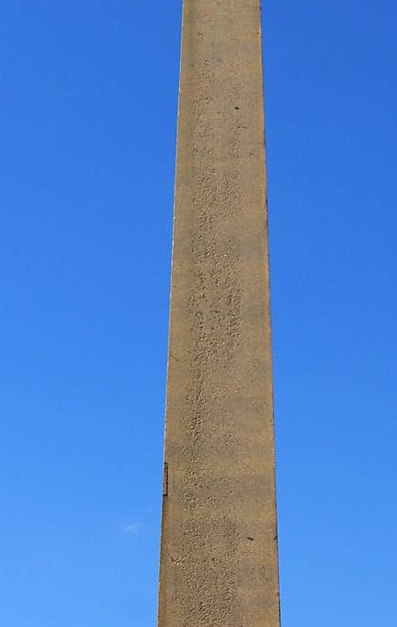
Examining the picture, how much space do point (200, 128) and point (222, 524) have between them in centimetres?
438

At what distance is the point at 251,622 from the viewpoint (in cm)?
1190

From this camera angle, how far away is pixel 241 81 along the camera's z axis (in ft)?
45.9

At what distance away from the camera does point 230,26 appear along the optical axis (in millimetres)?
14278

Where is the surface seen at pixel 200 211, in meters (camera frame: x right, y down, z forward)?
(0.03, -1.10, 13.45)

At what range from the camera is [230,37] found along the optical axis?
1420cm

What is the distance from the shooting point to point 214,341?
13.0 m

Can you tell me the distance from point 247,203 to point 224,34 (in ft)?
7.01

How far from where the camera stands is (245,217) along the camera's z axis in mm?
13414

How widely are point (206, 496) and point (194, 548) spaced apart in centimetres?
53

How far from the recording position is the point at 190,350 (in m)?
13.0

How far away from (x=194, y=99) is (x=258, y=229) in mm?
1739

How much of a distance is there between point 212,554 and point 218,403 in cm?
153

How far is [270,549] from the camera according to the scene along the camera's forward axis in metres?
12.1

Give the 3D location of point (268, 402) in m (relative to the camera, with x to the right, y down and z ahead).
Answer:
(0.71, 0.90, 12.77)

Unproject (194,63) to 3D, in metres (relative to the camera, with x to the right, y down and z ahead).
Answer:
(-0.05, -2.82, 14.13)

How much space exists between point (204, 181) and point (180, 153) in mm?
447

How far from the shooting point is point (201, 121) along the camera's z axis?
13.9m
